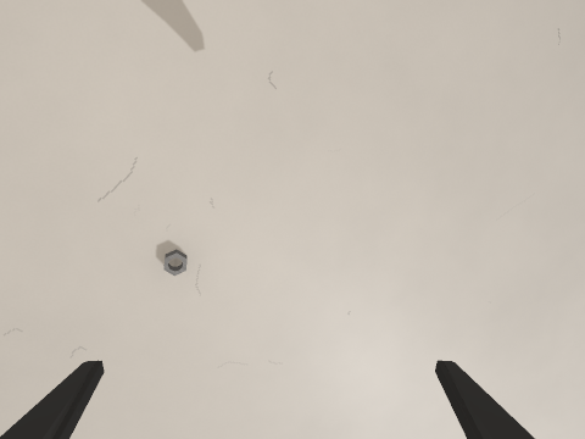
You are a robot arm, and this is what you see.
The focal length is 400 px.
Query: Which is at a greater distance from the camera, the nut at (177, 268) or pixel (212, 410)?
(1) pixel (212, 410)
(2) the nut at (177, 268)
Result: (1) pixel (212, 410)
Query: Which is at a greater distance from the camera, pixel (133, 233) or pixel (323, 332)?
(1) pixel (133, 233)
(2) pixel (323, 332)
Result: (2) pixel (323, 332)
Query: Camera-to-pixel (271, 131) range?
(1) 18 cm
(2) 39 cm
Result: (1) 18 cm
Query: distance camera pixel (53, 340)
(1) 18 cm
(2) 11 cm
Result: (1) 18 cm
